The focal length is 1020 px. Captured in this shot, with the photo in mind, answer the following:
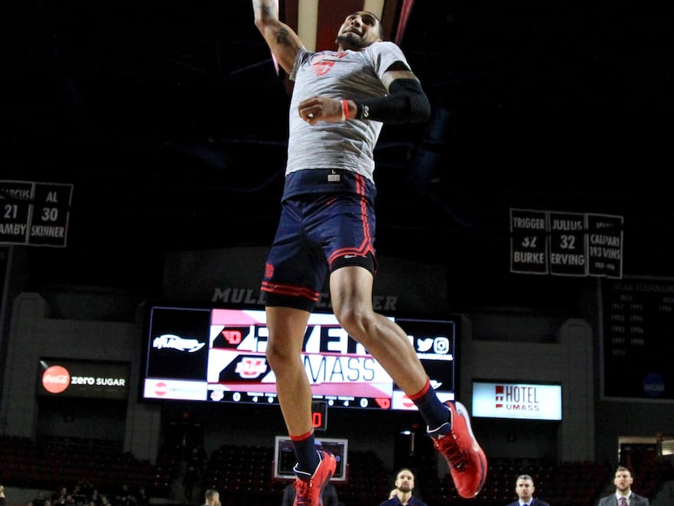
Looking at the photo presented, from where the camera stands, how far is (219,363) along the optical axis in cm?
2366

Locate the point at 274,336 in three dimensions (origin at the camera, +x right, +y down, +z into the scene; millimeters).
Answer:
(-234, 312, 3860)

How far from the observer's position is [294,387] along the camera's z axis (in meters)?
3.99

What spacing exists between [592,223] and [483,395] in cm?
1039

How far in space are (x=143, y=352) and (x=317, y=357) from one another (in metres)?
4.18

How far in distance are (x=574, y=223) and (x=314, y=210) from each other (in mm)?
13994

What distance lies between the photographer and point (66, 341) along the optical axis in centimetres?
2629

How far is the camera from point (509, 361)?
26715 mm

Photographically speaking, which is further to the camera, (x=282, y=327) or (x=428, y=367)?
(x=428, y=367)

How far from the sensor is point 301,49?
14.1ft

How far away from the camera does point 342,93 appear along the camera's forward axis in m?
3.97

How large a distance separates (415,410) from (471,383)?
2853 millimetres

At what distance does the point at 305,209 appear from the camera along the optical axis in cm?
388

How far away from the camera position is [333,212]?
379 cm

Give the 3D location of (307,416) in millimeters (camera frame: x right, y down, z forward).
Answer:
(-115, 653, 4133)

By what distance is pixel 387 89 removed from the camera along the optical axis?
3.85 m

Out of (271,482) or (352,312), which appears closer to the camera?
(352,312)

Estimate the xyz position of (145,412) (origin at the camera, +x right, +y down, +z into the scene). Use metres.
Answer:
(-4.76, 3.97, 25.96)

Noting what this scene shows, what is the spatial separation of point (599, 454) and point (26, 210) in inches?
668

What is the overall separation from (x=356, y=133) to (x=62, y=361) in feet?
78.4
